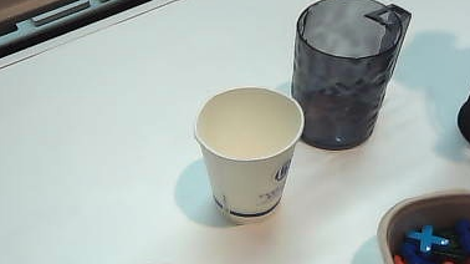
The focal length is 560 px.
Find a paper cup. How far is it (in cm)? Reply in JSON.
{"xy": [249, 128], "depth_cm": 42.3}
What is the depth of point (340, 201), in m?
0.444
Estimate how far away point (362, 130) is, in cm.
46.1
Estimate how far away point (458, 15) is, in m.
0.576
